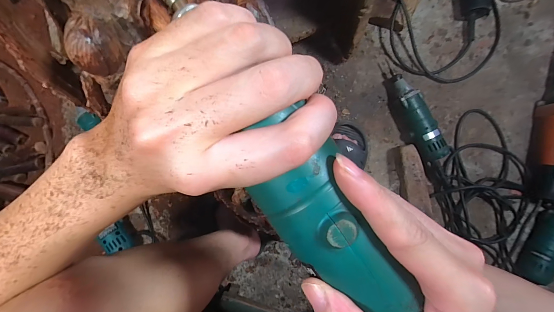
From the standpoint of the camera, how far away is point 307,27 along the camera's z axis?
54.0 cm

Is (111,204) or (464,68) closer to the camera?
(111,204)

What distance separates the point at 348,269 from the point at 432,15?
0.695 metres

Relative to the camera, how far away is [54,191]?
0.159 metres

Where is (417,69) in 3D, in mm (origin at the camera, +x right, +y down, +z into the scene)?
(316, -195, 608)

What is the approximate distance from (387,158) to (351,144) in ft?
0.364

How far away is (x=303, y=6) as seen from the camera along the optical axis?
54.7 cm

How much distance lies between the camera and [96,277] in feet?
0.645

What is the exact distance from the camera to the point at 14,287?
6.82 inches

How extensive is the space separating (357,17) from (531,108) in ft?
1.553

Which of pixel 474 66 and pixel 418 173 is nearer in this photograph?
pixel 418 173

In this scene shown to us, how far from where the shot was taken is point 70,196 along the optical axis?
0.520ft

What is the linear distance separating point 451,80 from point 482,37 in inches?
4.97

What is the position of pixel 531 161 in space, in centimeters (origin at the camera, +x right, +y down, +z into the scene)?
(55.6, 1.2, 59.1)

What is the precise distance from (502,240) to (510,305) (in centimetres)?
27.2

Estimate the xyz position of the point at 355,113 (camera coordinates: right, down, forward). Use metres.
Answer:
(0.180, -0.097, 0.614)

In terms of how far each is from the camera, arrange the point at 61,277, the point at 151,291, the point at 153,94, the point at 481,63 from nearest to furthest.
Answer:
the point at 153,94, the point at 61,277, the point at 151,291, the point at 481,63

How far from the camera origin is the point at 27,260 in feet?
0.550

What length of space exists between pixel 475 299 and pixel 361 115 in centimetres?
52.6

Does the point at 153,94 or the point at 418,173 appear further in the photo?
the point at 418,173

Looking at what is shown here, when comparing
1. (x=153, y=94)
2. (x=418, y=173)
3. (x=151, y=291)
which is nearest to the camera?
(x=153, y=94)

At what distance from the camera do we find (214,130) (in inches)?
3.97

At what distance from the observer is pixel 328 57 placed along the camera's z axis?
0.623 metres
